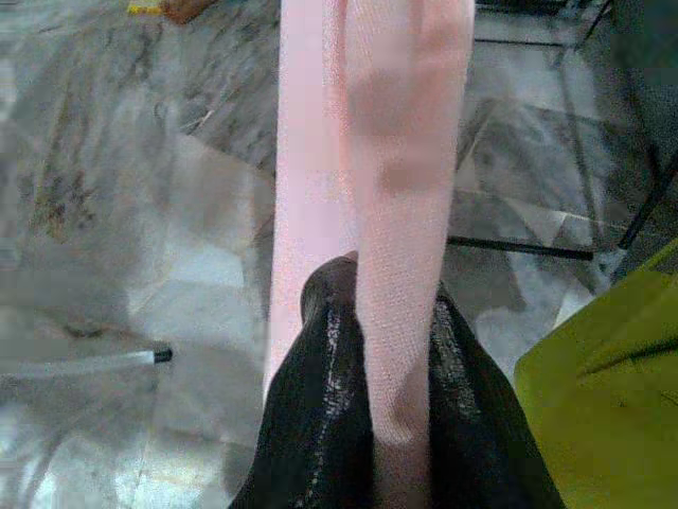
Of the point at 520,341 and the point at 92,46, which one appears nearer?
the point at 520,341

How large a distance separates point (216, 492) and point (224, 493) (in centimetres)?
1.2

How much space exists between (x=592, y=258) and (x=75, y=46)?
4.381ft

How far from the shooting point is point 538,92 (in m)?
0.92

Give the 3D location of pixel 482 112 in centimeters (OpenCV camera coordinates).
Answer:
(30.2, -28.8, 90.3)

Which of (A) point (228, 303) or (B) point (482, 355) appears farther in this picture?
(A) point (228, 303)

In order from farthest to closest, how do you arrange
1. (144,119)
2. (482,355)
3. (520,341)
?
(144,119), (520,341), (482,355)

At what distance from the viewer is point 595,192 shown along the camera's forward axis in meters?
0.82

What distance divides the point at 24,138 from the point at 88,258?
388mm

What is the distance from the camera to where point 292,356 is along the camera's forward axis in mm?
62

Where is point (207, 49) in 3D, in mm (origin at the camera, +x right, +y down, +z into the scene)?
(-343, -521, 1113)

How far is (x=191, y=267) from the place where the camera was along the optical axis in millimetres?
849

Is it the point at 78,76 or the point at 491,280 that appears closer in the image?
the point at 491,280

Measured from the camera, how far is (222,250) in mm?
861

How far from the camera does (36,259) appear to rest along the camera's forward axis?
0.88m

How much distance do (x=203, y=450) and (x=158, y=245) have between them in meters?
0.40

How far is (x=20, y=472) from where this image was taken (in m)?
0.71

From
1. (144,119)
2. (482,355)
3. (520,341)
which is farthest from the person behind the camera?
(144,119)

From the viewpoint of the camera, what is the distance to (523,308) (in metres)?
0.74

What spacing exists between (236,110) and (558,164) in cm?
71.5

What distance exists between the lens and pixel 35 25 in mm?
1182

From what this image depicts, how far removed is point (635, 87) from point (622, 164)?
17.6 cm

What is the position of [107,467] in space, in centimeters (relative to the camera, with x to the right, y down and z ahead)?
(-38.2, 35.9, 70.7)
